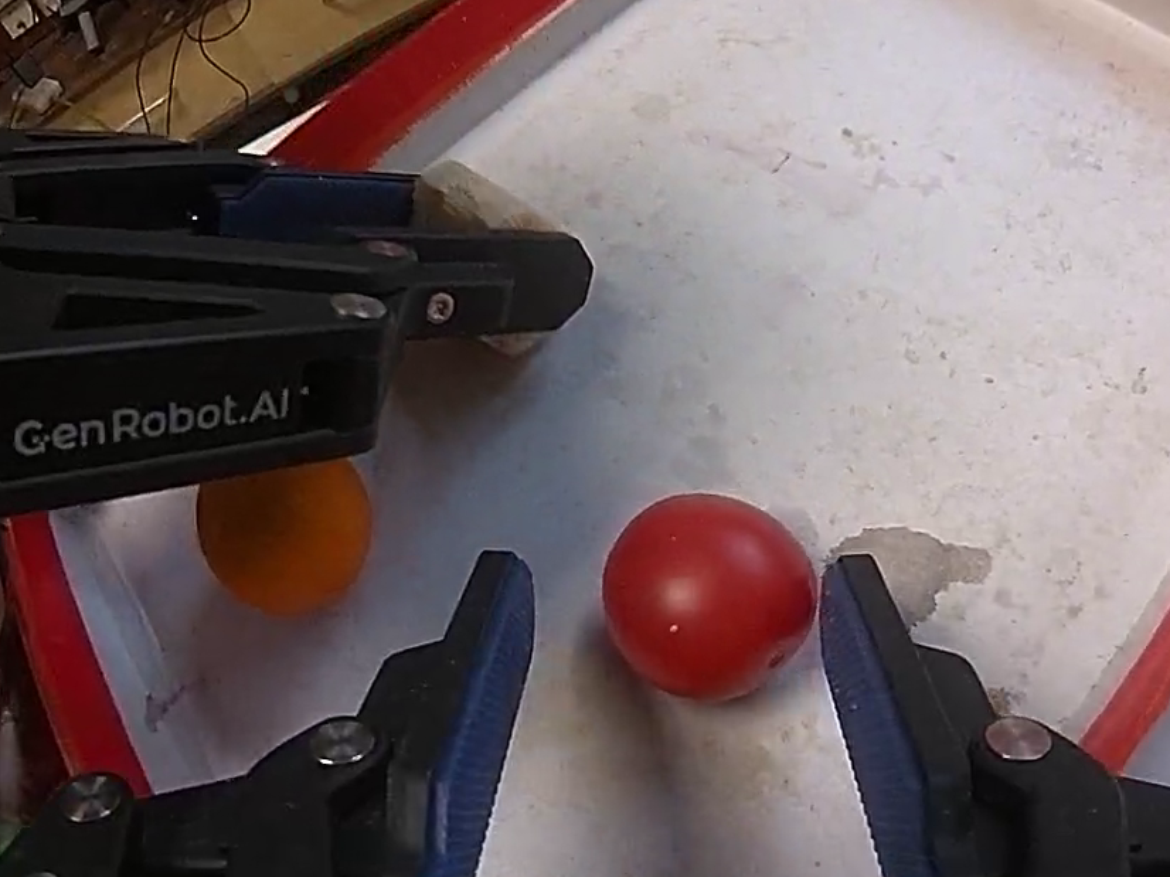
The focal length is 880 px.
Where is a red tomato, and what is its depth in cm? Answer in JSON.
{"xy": [708, 597], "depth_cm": 12.2}
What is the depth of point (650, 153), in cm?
20.4
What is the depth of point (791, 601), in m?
0.124
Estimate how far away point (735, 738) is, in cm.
13.4
